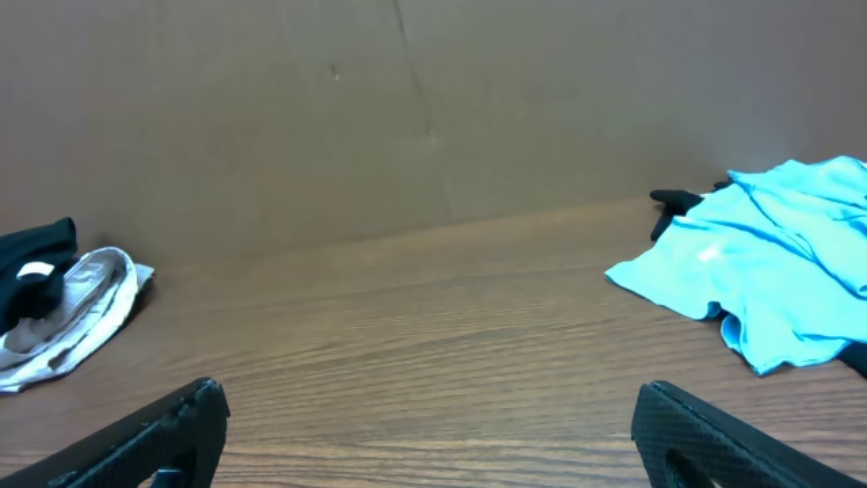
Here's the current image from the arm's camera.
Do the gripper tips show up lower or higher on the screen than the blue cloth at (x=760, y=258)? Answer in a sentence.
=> The gripper tips are lower in the picture.
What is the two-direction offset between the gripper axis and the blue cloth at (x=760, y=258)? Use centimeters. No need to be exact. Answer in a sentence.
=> Move 29 cm to the right and 10 cm down.
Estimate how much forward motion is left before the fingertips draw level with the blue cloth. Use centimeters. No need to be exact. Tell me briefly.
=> 27 cm forward.
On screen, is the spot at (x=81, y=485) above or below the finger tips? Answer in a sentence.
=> The spot at (x=81, y=485) appears below the finger tips in the shot.
